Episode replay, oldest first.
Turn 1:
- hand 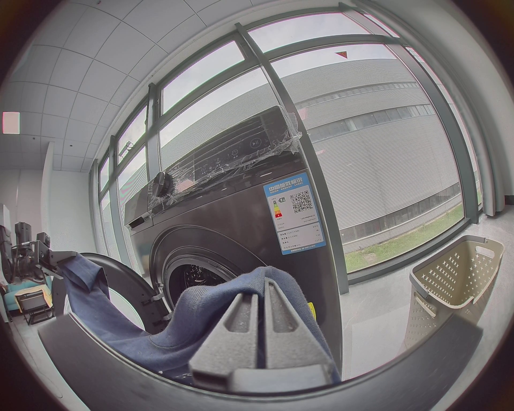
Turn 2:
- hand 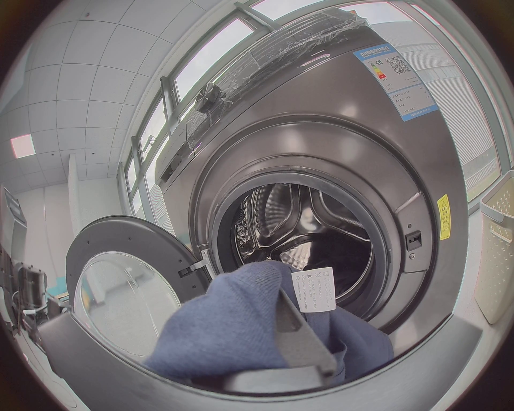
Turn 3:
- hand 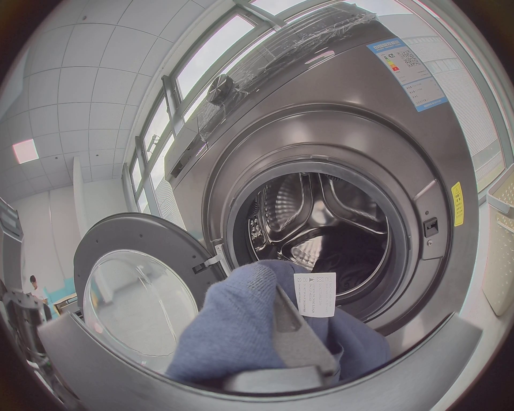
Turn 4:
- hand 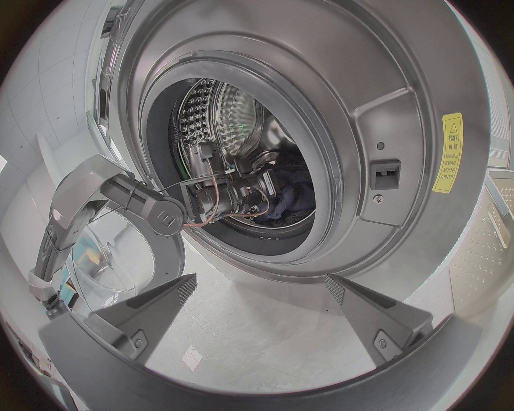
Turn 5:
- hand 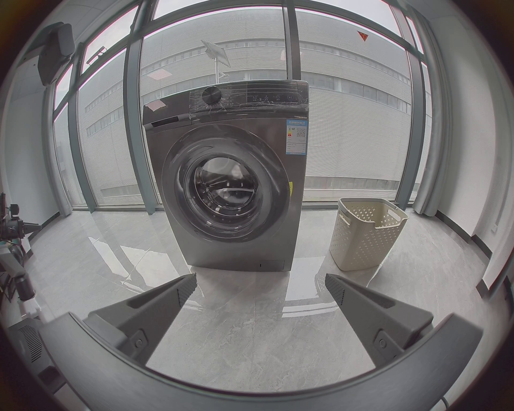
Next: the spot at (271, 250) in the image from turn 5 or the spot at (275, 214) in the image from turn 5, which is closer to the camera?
The spot at (275, 214) in the image from turn 5.

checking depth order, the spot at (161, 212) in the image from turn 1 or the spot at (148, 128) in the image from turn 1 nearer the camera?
The spot at (161, 212) in the image from turn 1.

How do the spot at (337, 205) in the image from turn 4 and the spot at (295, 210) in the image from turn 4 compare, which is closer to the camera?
The spot at (337, 205) in the image from turn 4.

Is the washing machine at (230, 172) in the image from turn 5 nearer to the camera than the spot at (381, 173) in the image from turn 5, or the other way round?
The washing machine at (230, 172) in the image from turn 5.

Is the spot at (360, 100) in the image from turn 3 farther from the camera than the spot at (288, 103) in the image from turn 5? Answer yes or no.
No.

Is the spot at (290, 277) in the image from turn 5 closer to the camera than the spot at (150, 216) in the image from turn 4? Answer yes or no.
No.

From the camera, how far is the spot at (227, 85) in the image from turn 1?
Approximately 1092mm.

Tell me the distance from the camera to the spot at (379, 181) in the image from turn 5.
Approximately 1244mm.

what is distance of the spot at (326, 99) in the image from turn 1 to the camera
Approximately 824mm.

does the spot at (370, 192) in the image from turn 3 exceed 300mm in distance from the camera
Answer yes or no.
No.

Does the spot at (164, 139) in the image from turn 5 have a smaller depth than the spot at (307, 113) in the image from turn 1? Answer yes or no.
Yes.

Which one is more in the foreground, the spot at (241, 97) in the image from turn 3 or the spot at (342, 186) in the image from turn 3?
The spot at (241, 97) in the image from turn 3.

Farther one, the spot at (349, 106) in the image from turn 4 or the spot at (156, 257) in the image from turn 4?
The spot at (156, 257) in the image from turn 4.

